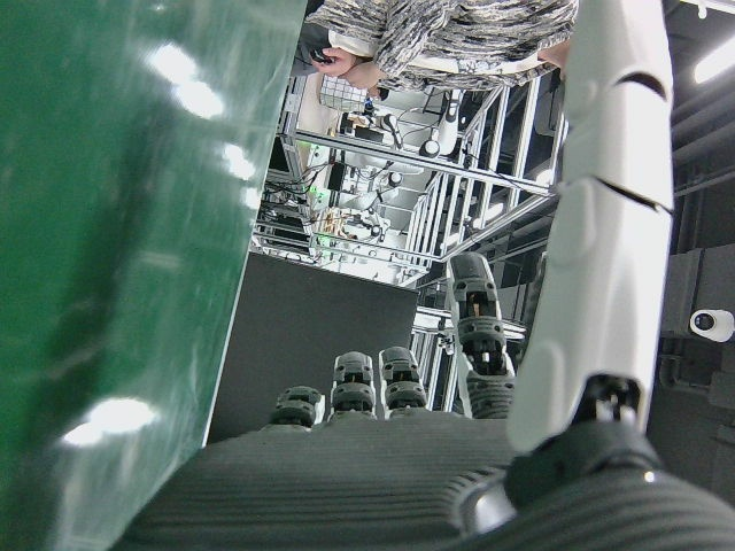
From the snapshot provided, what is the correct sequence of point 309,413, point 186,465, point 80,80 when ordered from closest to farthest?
point 80,80 → point 186,465 → point 309,413

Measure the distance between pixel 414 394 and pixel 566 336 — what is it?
12.7 cm

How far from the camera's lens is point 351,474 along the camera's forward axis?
113mm

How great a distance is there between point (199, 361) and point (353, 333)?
1.121 ft

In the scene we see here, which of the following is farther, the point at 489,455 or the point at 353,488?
the point at 489,455

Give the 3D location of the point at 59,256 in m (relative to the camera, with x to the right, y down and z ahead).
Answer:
(-0.067, -0.005, 0.114)

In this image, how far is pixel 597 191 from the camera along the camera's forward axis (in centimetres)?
14.0

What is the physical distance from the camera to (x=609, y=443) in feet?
0.412

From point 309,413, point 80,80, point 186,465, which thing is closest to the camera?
point 80,80

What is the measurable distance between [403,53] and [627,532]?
1183mm

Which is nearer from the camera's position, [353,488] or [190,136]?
[353,488]

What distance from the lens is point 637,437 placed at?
12.8cm

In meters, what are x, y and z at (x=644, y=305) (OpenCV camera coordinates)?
(0.068, 0.007, 0.132)

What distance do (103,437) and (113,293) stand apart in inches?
1.58

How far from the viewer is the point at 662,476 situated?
12.6cm

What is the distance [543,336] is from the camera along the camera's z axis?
0.448ft

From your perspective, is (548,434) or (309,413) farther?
(309,413)

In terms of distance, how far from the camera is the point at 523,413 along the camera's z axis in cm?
13.7

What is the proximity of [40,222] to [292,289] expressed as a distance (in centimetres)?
44.0

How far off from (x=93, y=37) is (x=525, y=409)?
0.437ft

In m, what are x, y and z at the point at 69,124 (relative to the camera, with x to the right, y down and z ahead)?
(-0.064, -0.033, 0.113)

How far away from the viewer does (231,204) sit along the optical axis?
0.708 ft

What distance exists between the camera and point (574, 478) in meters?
0.127
